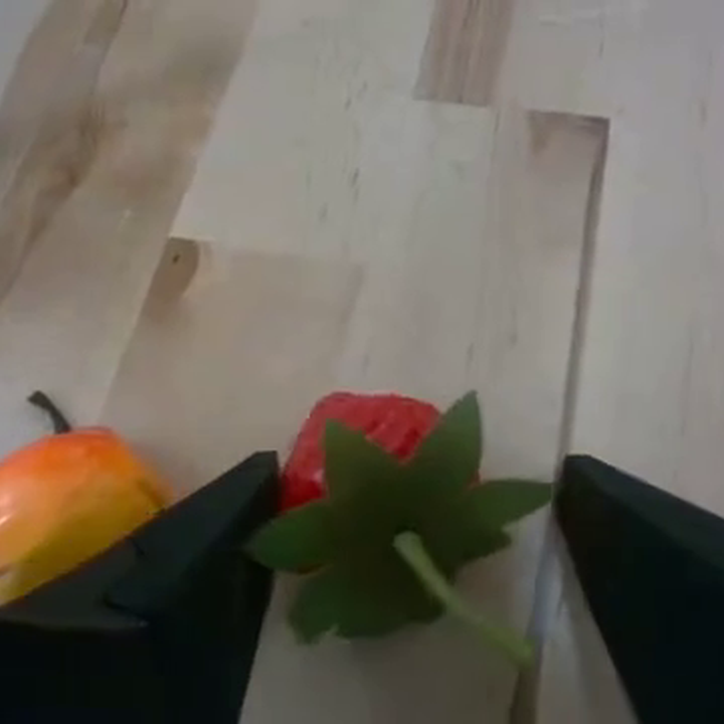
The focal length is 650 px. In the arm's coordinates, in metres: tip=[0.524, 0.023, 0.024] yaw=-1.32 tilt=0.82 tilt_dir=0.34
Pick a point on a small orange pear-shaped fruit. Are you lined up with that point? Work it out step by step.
Small orange pear-shaped fruit: pixel (53, 513)
Where the gripper would land if it went straight down: (424, 481)
Offset right in the image ≈ -0.054 m
Offset up in the image ≈ -0.009 m
Image right, in the arm's axes = (cos(yaw), sin(yaw)) = (cos(-1.32), sin(-1.32)) = (0.248, -0.969)
Image up, in the arm's axes = (-sin(yaw), cos(yaw)) = (0.969, 0.248)
Move = offset right × image right + offset up × image up = -0.054 × (0.248, -0.969) + (-0.009) × (0.969, 0.248) = (-0.022, 0.050) m
Target = tip + move = (0.524, 0.023) + (-0.022, 0.050) = (0.502, 0.073) m
Distance to move = √((-0.022)² + 0.050²) = 0.055 m
Lined up (within 0.02 m)? 0.055 ≥ 0.02, so no
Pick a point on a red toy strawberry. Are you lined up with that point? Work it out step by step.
Red toy strawberry: pixel (354, 447)
Where the gripper would land if it went straight down: (424, 481)
Offset right in the image ≈ -0.009 m
Offset up in the image ≈ -0.002 m
Image right, in the arm's axes = (cos(yaw), sin(yaw)) = (cos(-1.32), sin(-1.32)) = (0.248, -0.969)
Image up, in the arm's axes = (-sin(yaw), cos(yaw)) = (0.969, 0.248)
Move = offset right × image right + offset up × image up = -0.009 × (0.248, -0.969) + (-0.002) × (0.969, 0.248) = (-0.004, 0.008) m
Target = tip + move = (0.524, 0.023) + (-0.004, 0.008) = (0.520, 0.031) m
Distance to move = √((-0.004)² + 0.008²) = 0.009 m
Lined up (within 0.02 m)? 0.009 < 0.02, so yes
